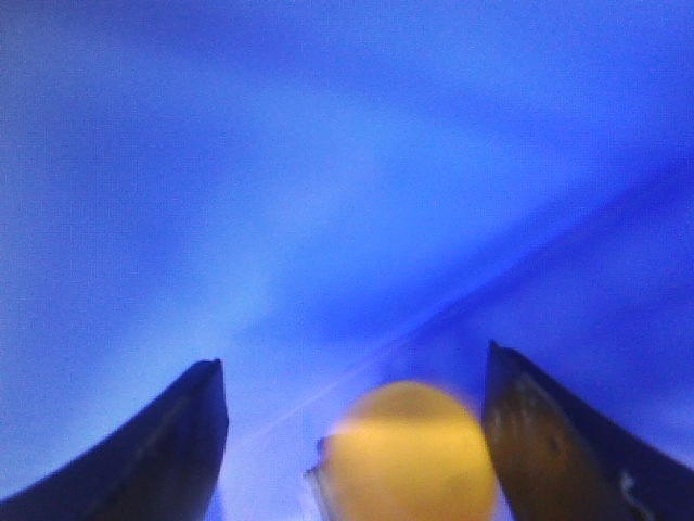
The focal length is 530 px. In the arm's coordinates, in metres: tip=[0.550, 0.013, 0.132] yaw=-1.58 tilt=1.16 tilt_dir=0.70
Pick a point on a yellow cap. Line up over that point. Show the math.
Yellow cap: pixel (411, 447)
Going straight down, the gripper lands at: (452, 402)
Offset right in the image ≈ -0.006 m
Offset up in the image ≈ -0.010 m
Image right, in the arm's axes = (cos(yaw), sin(yaw)) = (cos(-1.58), sin(-1.58)) = (-0.009, -1.000)
Image up, in the arm's axes = (-sin(yaw), cos(yaw)) = (1.000, -0.009)
Move = offset right · image right + offset up · image up = -0.006 · (-0.009, -1.000) + (-0.010) · (1.000, -0.009) = (-0.010, 0.006) m
Target = tip + move = (0.550, 0.013) + (-0.010, 0.006) = (0.540, 0.019) m
Distance to move = √((-0.010)² + 0.006²) = 0.012 m
Already lined up (within 0.02 m)? 0.012 < 0.02, so yes
